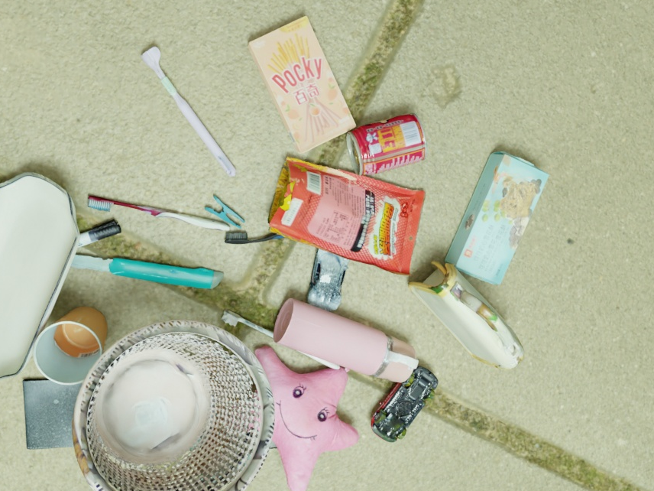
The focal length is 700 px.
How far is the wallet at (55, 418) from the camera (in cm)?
95.2
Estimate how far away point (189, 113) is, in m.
0.90
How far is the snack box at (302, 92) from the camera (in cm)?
92.3
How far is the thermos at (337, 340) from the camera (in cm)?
96.3
